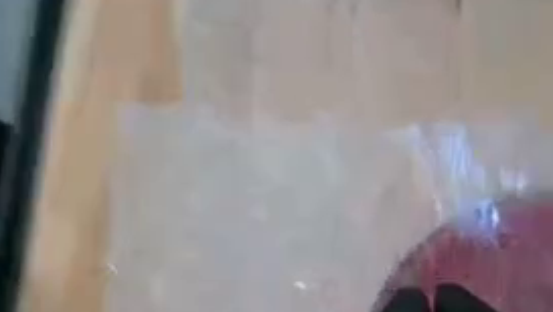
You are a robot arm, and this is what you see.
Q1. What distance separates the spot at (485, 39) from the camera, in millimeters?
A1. 262 millimeters

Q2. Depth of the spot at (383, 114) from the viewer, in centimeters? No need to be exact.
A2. 27 centimeters

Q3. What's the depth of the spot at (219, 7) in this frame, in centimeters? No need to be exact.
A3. 30 centimeters

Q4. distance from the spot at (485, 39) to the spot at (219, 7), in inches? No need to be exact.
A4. 5 inches

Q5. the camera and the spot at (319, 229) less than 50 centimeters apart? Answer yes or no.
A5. yes

